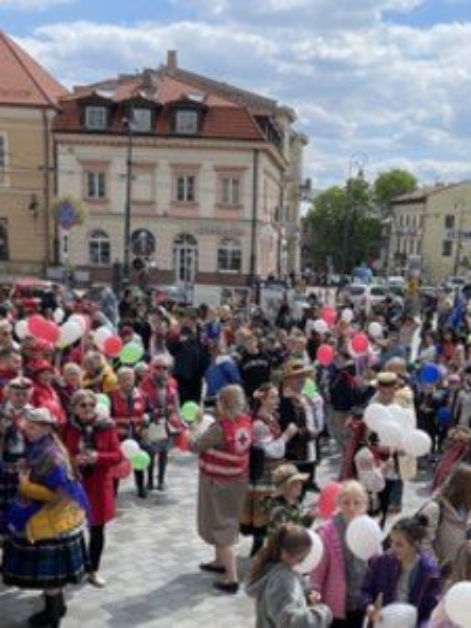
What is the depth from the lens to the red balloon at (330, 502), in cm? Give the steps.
Edges: (332, 482), (325, 519)
Physical size parallel to the image plane ~ 24.6 cm
Apparent size = sqrt((332 - 325)**2 + (519 - 482)**2) = 38 px
Focal length ~ 700 px
Distance from the camera = focal length * physical size / apparent size = 700 * 24.6 / 38 = 453.2 cm
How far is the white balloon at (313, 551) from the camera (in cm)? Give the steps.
Edges: (316, 532), (301, 574)
Physical size parallel to the image plane ~ 24.4 cm
Apparent size = sqrt((316 - 301)**2 + (574 - 532)**2) = 45 px
Distance from the camera = focal length * physical size / apparent size = 700 * 24.4 / 45 = 379.6 cm
